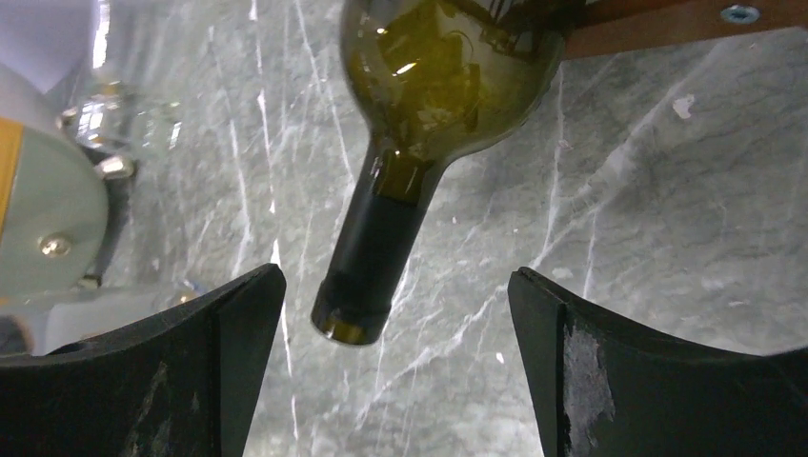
* **fingertip distance (the green wine bottle):** 3 in
